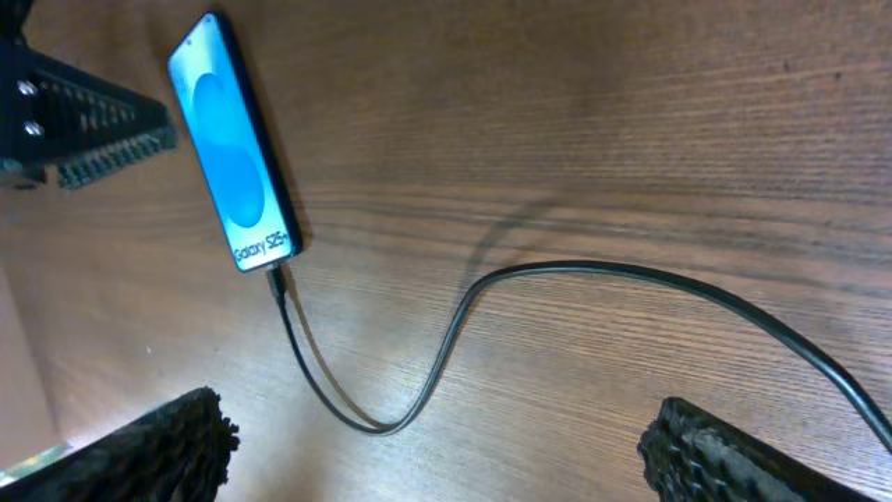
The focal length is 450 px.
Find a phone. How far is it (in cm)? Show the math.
Position in the image: (205, 67)
Endpoints: (192, 28), (272, 261)
Apparent span = sqrt((272 - 192)^2 + (261 - 28)^2) = 246 px
Physical span: about 15.8 cm
Depth = focal length * physical span / apparent span = 450 * 15.8 / 246 = 28.9 cm
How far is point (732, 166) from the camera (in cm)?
15.4
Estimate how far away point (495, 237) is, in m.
0.212
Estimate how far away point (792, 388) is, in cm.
16.0
